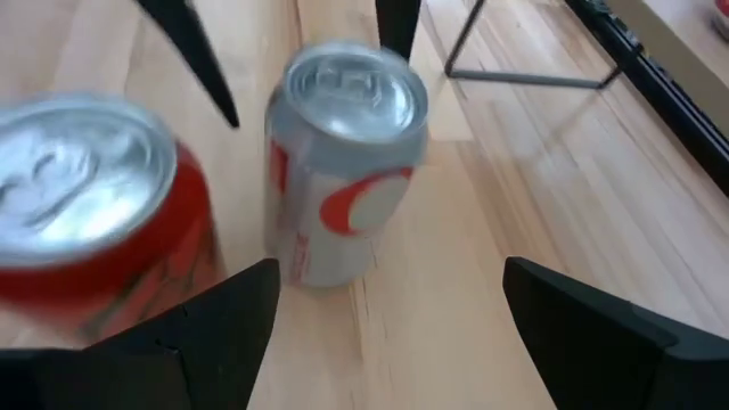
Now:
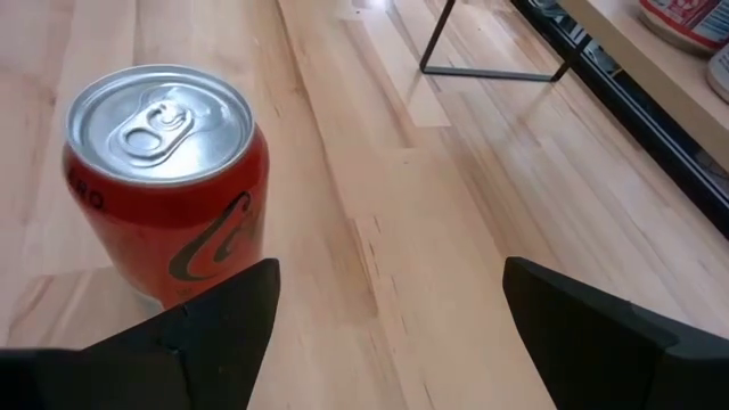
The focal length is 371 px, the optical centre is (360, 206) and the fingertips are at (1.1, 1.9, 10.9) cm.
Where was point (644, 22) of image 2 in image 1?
[718, 28]
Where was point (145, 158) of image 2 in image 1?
[32, 222]
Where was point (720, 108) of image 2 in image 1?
out of view
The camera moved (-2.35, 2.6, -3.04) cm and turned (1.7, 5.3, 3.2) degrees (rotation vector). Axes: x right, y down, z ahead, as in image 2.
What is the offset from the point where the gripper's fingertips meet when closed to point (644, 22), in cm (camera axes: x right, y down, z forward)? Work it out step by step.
In image 1: (718, 28)
Lens distortion: small, but the point shifts too little to triangulate reliably
Depth by eye ≈ 22.2 cm
Right of the camera ≈ 17.2 cm
Down from the camera ≈ -11.2 cm
Offset = (right, down, depth) − fingertips = (17.2, -11.2, 22.2) − (1.1, 1.9, 10.9) = (16.1, -13.1, 11.3) cm
Would closing now pinch that exact spot? no
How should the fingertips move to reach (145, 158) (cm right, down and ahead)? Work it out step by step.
In image 1: (32, 222)
Lens distortion: small
Without the rotation = (32, 222) rotated by (-1.7, -5.3, -3.2) degrees = (-34, 256)
Parallax in x = -34 − 145 = -179 px
Pixels from centre = -34 − 360 = -394 px
Depth = (focal length × move right − pixels from centre × move ahead) / parallax = (371 × (-2.35) − (-394) × (-3.04)) / (-179) = (-871.85 − 1197.76) / (-179) = -2069.61 / (-179) = 11.6 cm
Right of the camera = (x − centre x) × depth / focal length = (145 − 360) × 11.6 / 371 = -6.7 cm
Down from the camera = (y − centre y) × depth / focal length = (158 − 206) × 11.6 / 371 = -1.5 cm
Offset = (right, down, depth) − fingertips = (-6.7, -1.5, 11.6) − (1.1, 1.9, 10.9) = (-7.8, -3.4, 0.7) cm
Would closing now pinch that exact spot? no
